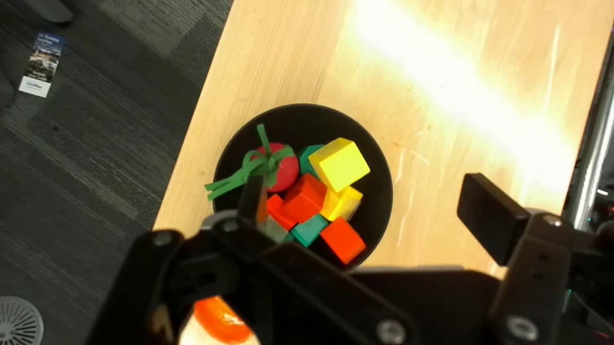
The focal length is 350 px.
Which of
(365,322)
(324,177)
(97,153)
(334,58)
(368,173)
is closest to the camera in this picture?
(365,322)

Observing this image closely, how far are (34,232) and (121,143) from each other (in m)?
0.40

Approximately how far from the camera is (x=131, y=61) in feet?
3.96

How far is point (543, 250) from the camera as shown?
0.09m

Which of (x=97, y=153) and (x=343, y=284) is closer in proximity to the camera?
(x=343, y=284)

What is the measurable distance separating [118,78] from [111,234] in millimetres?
526

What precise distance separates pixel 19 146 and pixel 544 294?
58.13 inches

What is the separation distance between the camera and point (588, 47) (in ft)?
1.49

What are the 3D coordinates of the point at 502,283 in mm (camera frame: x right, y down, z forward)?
(43, 24, 78)

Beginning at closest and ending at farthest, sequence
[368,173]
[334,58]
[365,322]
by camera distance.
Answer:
[365,322], [368,173], [334,58]

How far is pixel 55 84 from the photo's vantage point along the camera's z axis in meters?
1.18

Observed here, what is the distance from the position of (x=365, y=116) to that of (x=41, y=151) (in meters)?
1.21

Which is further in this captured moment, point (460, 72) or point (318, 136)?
point (460, 72)

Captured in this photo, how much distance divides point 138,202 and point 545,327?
1276 mm

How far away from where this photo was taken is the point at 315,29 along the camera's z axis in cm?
41.5

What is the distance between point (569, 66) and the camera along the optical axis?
45.0cm

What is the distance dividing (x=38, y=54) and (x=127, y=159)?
45.7 centimetres

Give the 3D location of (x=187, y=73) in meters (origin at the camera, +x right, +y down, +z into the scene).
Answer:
(-0.419, -0.350, 1.220)

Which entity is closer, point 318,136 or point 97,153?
point 318,136

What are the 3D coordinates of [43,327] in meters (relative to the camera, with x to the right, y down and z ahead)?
(-0.856, 0.497, 1.141)

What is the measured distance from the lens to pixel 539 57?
0.45 meters

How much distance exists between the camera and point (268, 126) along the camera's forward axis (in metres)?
0.35

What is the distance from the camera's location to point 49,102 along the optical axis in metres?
1.18
